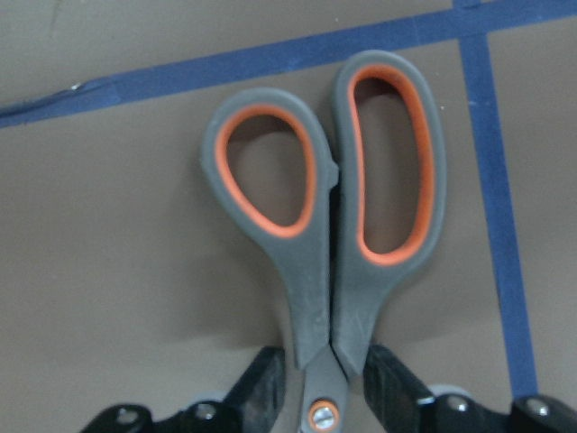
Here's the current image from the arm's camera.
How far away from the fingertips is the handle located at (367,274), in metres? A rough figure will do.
Distance is 0.05 metres.

